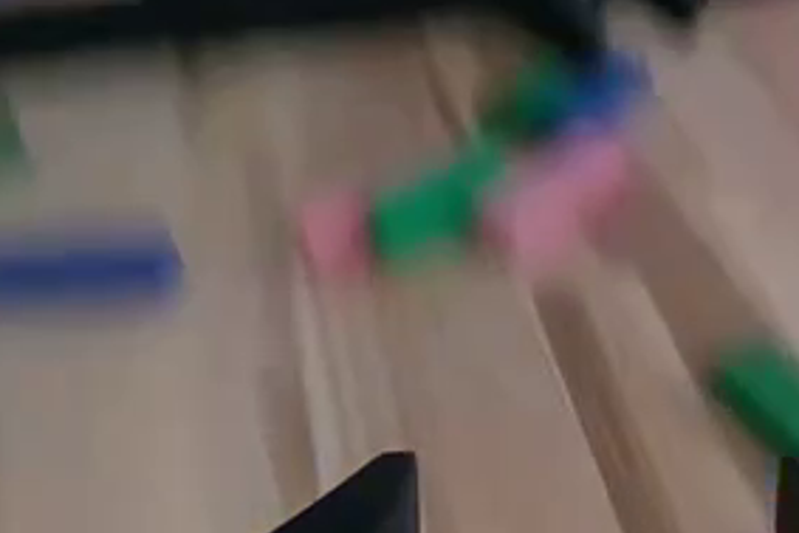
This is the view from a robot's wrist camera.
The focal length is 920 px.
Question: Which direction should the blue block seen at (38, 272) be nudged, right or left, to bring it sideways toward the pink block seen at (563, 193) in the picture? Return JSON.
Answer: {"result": "right"}

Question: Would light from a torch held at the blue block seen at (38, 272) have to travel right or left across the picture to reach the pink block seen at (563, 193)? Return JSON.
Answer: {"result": "right"}

